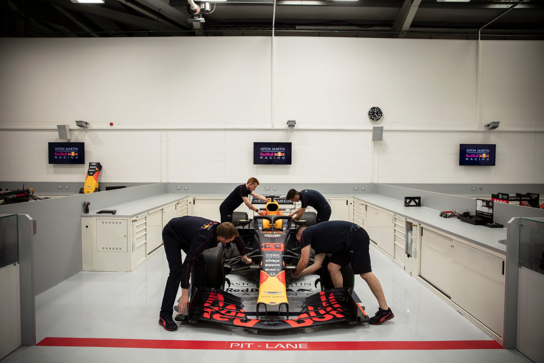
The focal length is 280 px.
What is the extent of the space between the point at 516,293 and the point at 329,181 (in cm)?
481

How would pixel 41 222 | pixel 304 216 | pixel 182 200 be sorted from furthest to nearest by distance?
1. pixel 182 200
2. pixel 304 216
3. pixel 41 222

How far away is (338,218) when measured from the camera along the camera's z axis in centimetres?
616

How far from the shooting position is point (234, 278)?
144 inches

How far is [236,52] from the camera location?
21.9ft

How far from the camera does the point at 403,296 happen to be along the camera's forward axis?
309 cm

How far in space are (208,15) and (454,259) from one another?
24.0ft

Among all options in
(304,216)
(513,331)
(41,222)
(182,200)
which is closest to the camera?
(513,331)

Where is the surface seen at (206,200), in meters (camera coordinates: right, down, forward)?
(-1.48, 0.42, 6.21)

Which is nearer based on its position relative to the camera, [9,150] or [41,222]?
[41,222]

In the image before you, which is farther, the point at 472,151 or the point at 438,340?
the point at 472,151

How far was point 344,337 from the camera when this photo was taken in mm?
2295

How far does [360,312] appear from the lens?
2566 mm

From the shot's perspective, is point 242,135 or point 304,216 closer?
point 304,216

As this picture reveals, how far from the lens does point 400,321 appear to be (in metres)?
2.56

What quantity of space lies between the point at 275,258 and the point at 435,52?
6.76 metres

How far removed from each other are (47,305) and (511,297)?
4.18 m

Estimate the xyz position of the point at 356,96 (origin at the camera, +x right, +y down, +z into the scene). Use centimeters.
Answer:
(205, -207, 672)

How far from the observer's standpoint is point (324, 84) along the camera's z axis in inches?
265

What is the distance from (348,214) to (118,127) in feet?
19.1

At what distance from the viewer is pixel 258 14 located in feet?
22.6

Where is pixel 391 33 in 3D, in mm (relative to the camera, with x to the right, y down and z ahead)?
(2936, -3638, 6781)

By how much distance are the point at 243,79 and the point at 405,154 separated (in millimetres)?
4367
